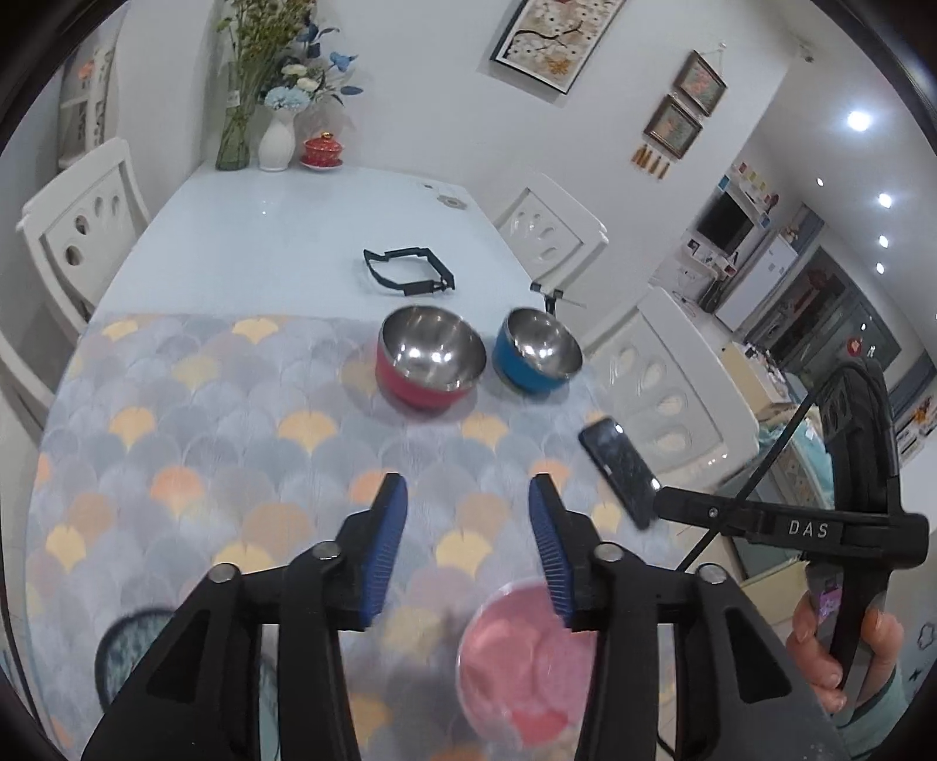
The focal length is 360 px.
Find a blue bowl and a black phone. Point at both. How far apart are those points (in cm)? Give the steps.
Blue bowl: at (544, 342), depth: about 48.1 cm
Black phone: at (613, 453), depth: about 44.3 cm
Difference across the image: about 17.3 cm
Depth difference = 48.1 - 44.3 = 3.8 cm
Distance = sqrt(difference across the image^2 + depth difference^2) = sqrt(17.3^2 + 3.8^2) = 17.7 cm
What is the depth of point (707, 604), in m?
0.055
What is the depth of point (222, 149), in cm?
56.0
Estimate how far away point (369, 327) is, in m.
0.431
